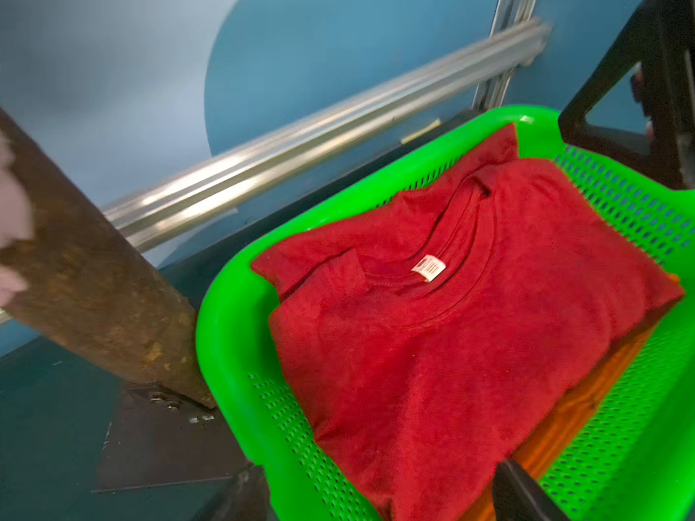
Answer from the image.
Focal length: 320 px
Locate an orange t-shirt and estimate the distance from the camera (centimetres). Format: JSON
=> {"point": [572, 416], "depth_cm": 22.8}
